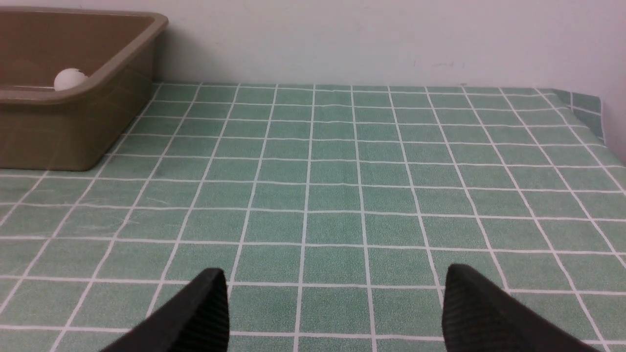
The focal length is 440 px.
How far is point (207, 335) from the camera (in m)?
0.099
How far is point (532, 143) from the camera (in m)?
0.468
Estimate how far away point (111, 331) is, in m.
0.277
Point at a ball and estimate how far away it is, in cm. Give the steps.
Position in the image: (70, 77)
Edges: (54, 82), (84, 74)
Apparent size = √((84 - 54)² + (82 - 74)²) = 31 px
Real size ≈ 3.3 cm
Distance from the camera = focal length × real size / apparent size = 440 × 3.3 / 31 = 46.8 cm
